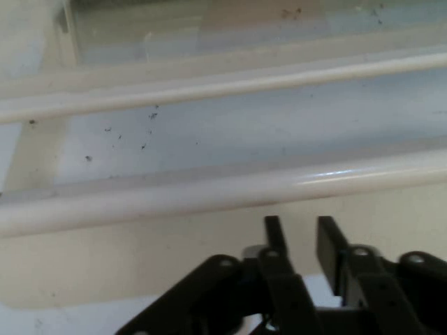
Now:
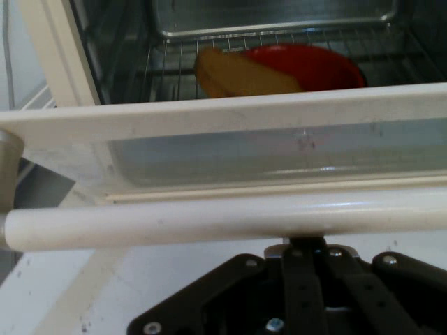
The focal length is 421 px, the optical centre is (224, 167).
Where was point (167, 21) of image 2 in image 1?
out of view
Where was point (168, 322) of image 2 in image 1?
on the gripper
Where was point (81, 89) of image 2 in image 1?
out of view
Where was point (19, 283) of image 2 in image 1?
out of view
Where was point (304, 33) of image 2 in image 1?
out of view
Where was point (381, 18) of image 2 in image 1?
out of view
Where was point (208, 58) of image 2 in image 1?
out of view
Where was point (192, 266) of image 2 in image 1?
[150, 54]
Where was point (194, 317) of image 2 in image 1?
on the gripper
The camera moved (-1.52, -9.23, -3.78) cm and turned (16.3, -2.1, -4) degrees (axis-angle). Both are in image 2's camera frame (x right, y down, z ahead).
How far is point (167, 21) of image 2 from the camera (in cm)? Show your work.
In image 1: out of view, so can't triangulate
Depth ~ 65.0 cm
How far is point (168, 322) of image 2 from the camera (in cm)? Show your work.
In image 1: it moves with the camera, so can't triangulate
Depth ~ 10.7 cm
